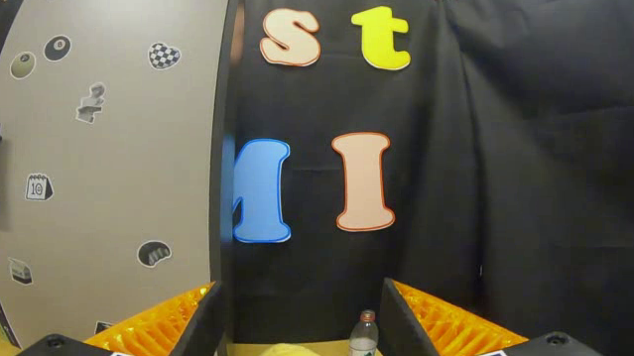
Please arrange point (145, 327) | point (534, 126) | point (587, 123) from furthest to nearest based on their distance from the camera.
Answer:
point (534, 126) > point (587, 123) > point (145, 327)

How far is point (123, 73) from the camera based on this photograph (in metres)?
0.347

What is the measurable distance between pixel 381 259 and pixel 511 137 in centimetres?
52.4

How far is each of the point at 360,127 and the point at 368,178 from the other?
153 mm

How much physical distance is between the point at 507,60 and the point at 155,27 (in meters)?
0.895

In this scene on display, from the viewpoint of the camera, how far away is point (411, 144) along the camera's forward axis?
85.0cm

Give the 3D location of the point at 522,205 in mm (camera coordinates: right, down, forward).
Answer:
(550, 94, 748)

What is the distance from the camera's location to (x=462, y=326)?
3.96 inches

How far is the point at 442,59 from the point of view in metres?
0.858

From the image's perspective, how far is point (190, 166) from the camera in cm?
36.6

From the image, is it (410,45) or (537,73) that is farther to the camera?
(410,45)

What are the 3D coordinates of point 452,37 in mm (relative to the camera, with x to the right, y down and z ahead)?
(432, -499, 868)

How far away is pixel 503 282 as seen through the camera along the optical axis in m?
0.758

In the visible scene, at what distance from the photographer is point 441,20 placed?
0.868 metres

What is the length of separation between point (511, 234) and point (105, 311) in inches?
36.10

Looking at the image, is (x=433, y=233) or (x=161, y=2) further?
(x=433, y=233)

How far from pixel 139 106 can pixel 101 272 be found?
254 millimetres

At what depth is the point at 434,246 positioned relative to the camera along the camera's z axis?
0.843 m

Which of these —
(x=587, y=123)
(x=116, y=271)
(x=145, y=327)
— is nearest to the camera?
(x=145, y=327)

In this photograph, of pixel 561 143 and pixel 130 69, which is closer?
pixel 130 69

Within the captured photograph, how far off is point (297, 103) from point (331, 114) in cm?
9.6

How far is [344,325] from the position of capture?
32.06 inches

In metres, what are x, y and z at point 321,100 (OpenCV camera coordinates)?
(0.013, -0.231, 0.825)
